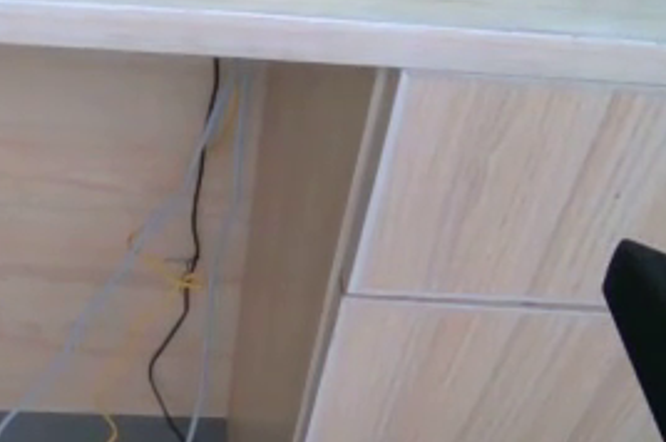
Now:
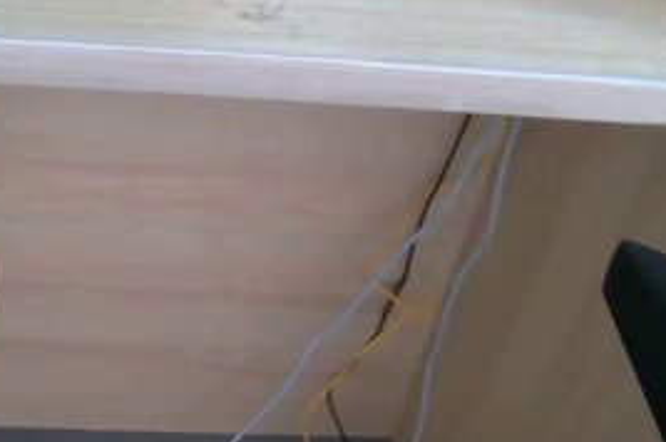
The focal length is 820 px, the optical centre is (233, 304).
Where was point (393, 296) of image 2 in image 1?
[190, 267]
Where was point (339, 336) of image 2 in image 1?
[143, 312]
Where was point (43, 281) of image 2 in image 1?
out of view
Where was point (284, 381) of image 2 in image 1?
[102, 358]
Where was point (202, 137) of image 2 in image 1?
out of view
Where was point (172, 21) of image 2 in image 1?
out of view
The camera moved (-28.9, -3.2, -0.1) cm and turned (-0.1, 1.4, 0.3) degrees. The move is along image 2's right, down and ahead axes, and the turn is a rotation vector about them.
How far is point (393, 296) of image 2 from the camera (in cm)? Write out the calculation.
Same point in image 1: (190, 267)
Lens distortion: small
Corrected for the turn = (190, 267) rotated by (0.1, -1.4, -0.3) degrees = (170, 266)
Parallax in x = 170 - 393 = -223 px
Pixels from centre = 170 - 233 = -63 px
Depth = (focal length × move right - pixels from centre × move ahead) / parallax = (820 × (-28.9) - (-63) × (-0.1)) / (-223) = (-23698 - 6.3) / (-223) = -23704.3 / (-223) = 106.3 cm
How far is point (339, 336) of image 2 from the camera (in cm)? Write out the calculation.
Same point in image 1: (143, 312)
Lens distortion: small
Corrected for the turn = (143, 312) rotated by (0.1, -1.4, -0.3) degrees = (123, 311)
Parallax in x = 123 - 339 = -216 px
Pixels from centre = 123 - 233 = -110 px
Depth = (focal length × move right - pixels from centre × move ahead) / parallax = (820 × (-28.9) - (-110) × (-0.1)) / (-216) = (-23698 - 11) / (-216) = -23709 / (-216) = 109.8 cm
